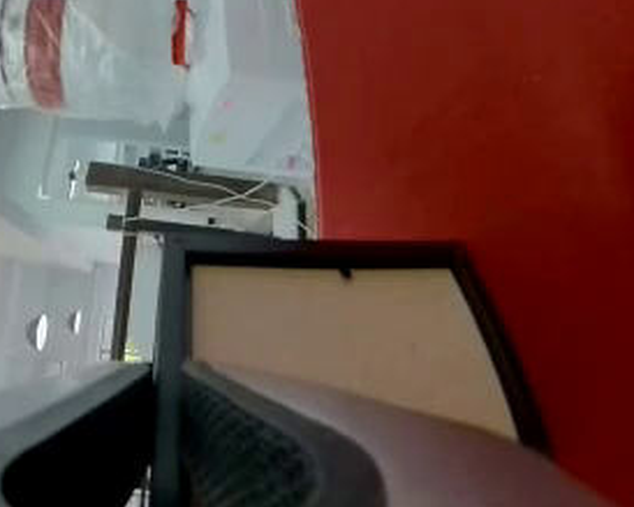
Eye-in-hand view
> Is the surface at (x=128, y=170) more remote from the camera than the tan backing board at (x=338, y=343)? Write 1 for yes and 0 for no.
1
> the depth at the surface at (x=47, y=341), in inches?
174.3in
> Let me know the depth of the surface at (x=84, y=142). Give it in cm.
397.8cm
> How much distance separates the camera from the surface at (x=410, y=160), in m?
0.238m
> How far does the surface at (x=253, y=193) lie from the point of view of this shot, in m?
2.075m
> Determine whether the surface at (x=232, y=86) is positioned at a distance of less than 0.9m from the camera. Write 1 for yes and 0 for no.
1
